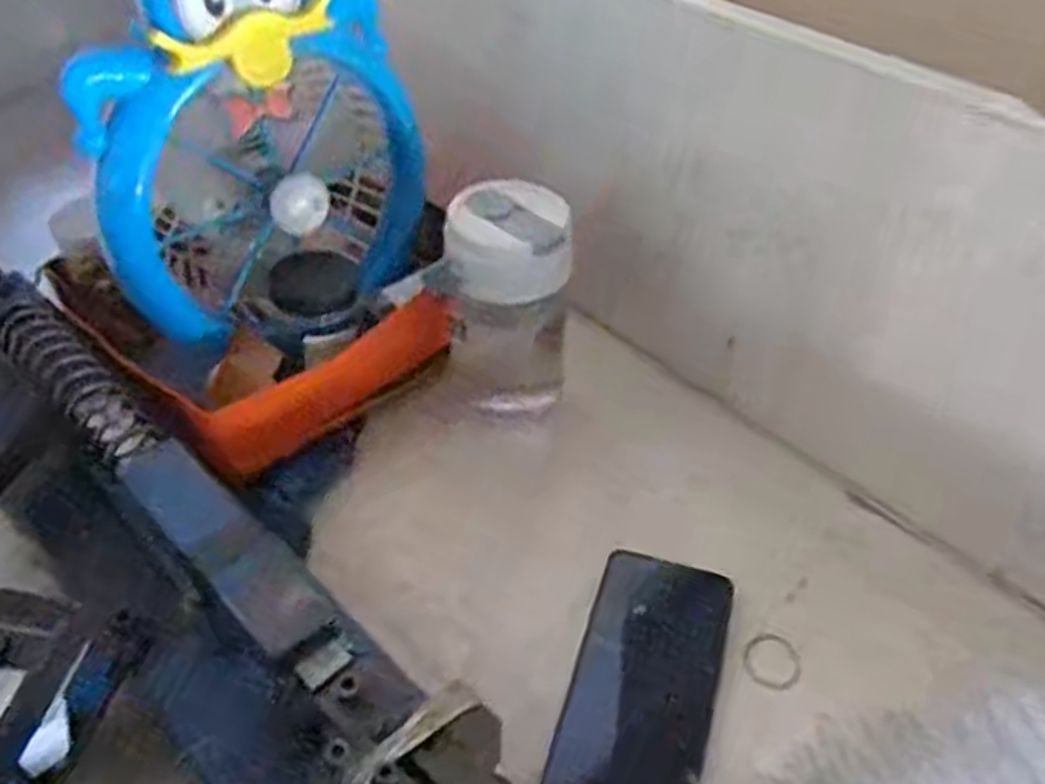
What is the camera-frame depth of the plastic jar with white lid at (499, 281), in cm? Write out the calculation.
Edges: (506, 178), (506, 413)
Real size parallel to the image plane: about 15.9 cm
Apparent size = 413 - 178 = 235 px
Focal length: about 900 px
Distance from the camera = focal length * real size / apparent size = 900 * 15.9 / 235 = 60.9 cm
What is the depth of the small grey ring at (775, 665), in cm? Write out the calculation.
Edges: (742, 662), (801, 662)
Real size parallel to the image plane: about 3.3 cm
Apparent size = 801 - 742 = 59 px
Distance from the camera = focal length * real size / apparent size = 900 * 3.3 / 59 = 50.3 cm
